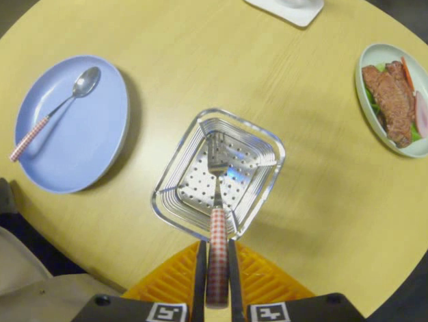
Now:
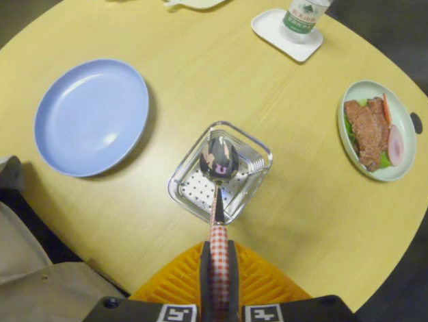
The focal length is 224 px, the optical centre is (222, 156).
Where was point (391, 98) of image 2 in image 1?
[410, 62]
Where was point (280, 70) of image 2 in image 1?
[281, 39]
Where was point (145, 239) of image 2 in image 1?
[151, 250]
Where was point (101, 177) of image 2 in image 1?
[92, 190]
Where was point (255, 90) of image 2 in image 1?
[254, 63]
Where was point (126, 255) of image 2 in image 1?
[135, 268]
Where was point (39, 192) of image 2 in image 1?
[36, 209]
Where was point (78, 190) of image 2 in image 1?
[71, 206]
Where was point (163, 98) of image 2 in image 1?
[147, 88]
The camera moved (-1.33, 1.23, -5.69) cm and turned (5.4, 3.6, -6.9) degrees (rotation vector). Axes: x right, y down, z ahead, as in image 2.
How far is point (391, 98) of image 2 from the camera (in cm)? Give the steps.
Match in image 1: (410, 62)
Lens distortion: too large to triangulate
Estimated depth ~ 35.2 cm
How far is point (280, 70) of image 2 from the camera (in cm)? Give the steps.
Match in image 1: (281, 39)
Lens distortion: too large to triangulate
Estimated depth ~ 36.4 cm
